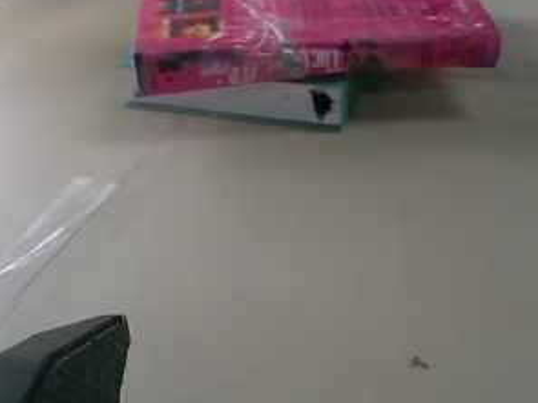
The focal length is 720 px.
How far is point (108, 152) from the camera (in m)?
0.450
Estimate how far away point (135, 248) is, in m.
0.376
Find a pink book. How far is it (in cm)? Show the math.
Position in the image: (227, 24)
Endpoints: (136, 32), (478, 3)
Span in the image = √((478 − 136)² + (32 − 3)²) = 343 px
True span ≈ 21.1 cm
Distance = focal length × true span / span in the image = 720 × 21.1 / 343 = 44.3 cm
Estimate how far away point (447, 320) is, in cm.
32.7
